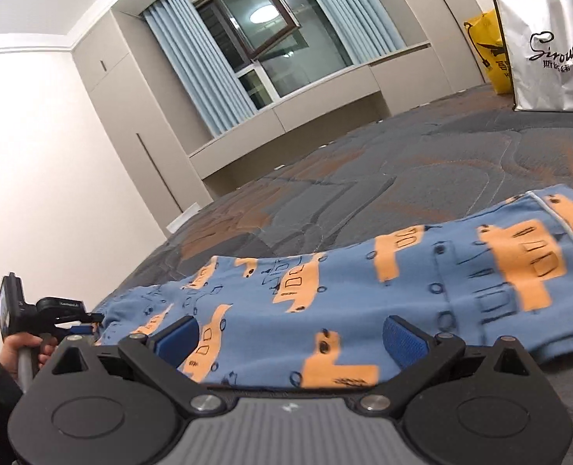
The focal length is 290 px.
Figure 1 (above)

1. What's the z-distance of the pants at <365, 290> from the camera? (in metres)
0.20m
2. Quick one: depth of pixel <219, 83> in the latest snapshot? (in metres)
2.09m
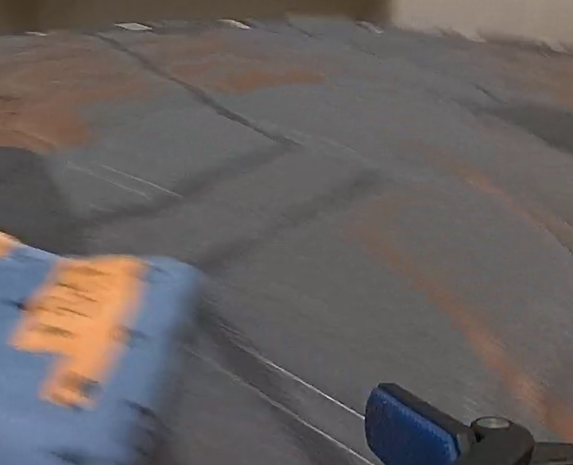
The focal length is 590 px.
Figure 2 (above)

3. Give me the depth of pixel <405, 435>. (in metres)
0.11m
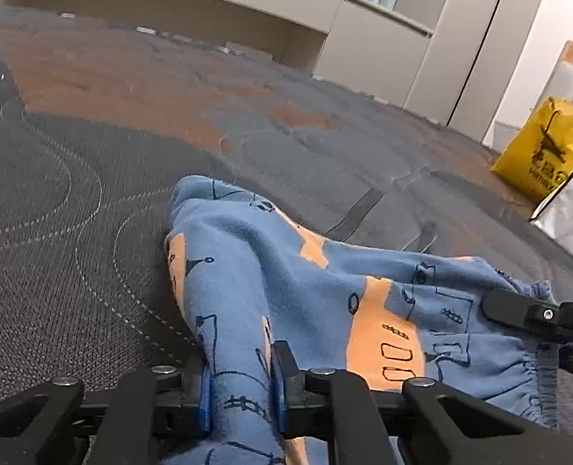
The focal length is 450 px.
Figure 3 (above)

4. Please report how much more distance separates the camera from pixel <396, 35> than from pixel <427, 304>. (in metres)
1.59m
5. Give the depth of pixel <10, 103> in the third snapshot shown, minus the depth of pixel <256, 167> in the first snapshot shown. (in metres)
-1.85m
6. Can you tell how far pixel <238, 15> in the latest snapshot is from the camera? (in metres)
1.97m
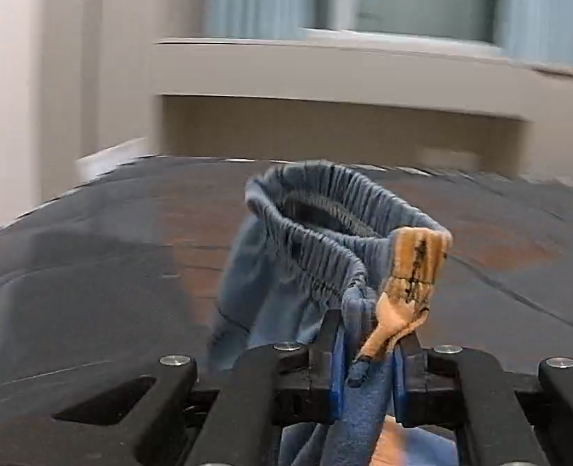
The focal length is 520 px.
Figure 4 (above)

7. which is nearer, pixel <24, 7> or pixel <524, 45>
pixel <24, 7>
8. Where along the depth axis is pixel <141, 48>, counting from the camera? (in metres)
1.75m
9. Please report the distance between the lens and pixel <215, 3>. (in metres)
2.09m
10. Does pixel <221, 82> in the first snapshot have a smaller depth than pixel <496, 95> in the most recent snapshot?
no
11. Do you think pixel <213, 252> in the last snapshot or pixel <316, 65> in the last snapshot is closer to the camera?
pixel <213, 252> in the last snapshot
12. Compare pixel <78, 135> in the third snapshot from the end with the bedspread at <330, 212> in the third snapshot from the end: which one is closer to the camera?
the bedspread at <330, 212> in the third snapshot from the end
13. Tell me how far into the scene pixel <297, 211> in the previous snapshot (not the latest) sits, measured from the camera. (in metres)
0.42m
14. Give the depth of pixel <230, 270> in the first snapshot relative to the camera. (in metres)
0.37m
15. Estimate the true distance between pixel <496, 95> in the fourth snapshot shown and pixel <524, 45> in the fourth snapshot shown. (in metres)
0.53m
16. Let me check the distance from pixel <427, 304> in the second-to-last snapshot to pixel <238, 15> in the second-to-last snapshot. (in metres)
2.07m
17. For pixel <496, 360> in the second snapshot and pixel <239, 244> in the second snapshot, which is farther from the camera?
pixel <239, 244> in the second snapshot
